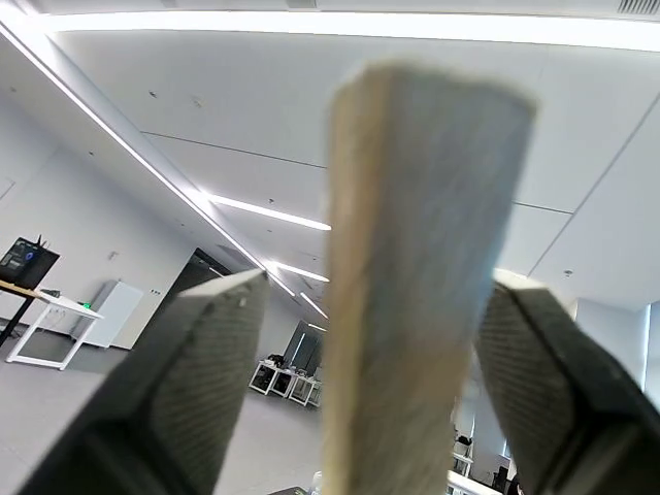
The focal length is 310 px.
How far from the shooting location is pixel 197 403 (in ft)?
0.211

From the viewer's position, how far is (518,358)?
0.064 m

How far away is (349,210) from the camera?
6.5 cm

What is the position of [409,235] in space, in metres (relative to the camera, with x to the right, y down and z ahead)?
(0.015, -0.006, 0.064)

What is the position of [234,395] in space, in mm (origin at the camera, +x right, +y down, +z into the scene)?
(-26, 33, 77)

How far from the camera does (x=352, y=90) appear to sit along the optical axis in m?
0.063

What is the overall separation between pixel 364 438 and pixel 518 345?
0.132 ft

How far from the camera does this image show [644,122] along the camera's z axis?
1.438m

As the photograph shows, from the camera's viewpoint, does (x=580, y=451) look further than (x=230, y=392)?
No

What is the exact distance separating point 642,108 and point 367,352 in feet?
6.672

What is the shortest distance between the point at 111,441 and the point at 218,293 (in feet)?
0.103

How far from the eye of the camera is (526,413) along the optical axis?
2.44 inches

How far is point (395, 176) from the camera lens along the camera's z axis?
0.060 m

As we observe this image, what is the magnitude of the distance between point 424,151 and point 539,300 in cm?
4.0

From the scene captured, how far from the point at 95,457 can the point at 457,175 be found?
0.080 m

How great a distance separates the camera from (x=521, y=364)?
6.3cm

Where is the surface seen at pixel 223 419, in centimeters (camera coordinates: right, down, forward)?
(-2.7, 3.7, 7.3)

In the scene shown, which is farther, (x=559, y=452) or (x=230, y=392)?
(x=230, y=392)

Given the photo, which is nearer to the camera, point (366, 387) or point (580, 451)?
point (580, 451)

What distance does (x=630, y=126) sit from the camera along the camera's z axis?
4.823 feet
